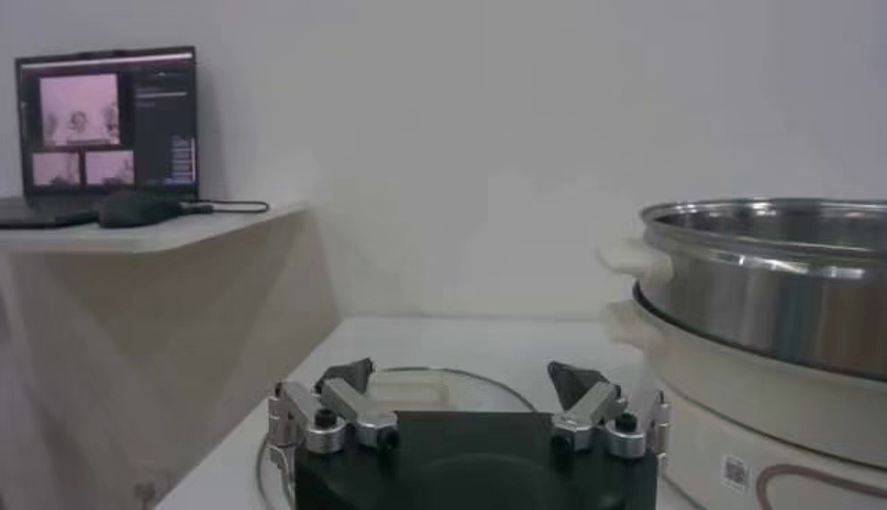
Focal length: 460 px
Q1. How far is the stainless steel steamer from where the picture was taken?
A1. Depth: 0.27 metres.

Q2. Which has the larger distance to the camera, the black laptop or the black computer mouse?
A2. That would be the black laptop.

